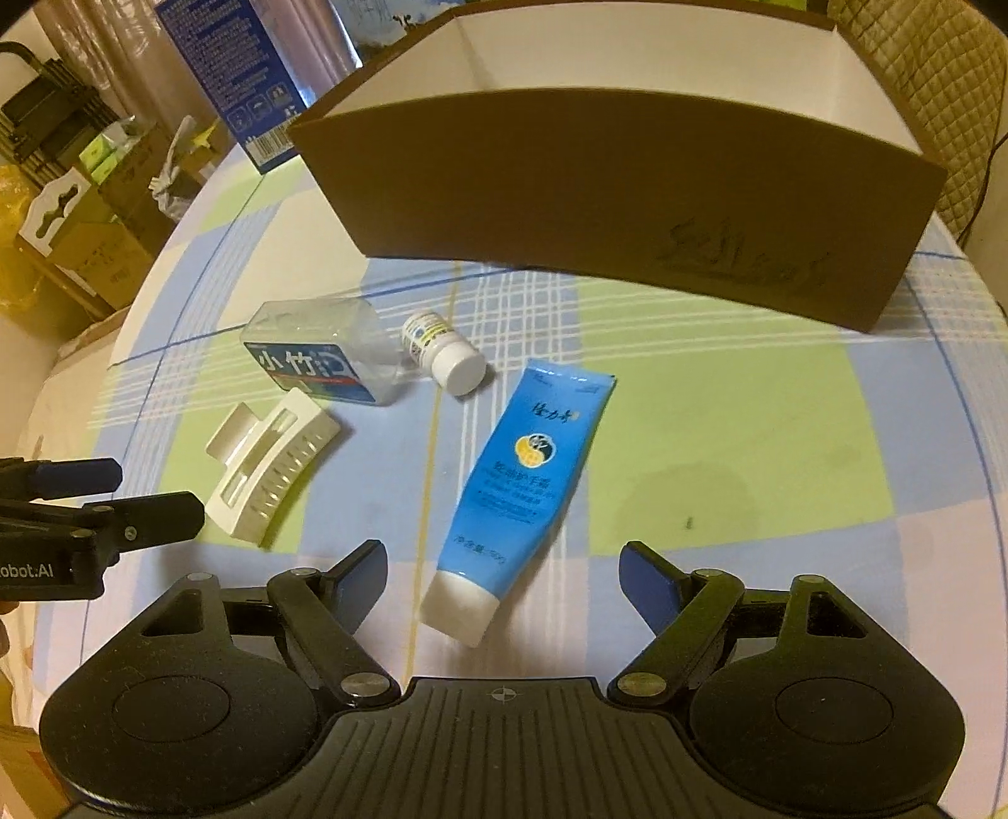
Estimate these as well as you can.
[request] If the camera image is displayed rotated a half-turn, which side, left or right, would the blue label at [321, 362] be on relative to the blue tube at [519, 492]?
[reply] right
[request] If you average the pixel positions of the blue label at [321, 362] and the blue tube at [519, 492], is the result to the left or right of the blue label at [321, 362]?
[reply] right
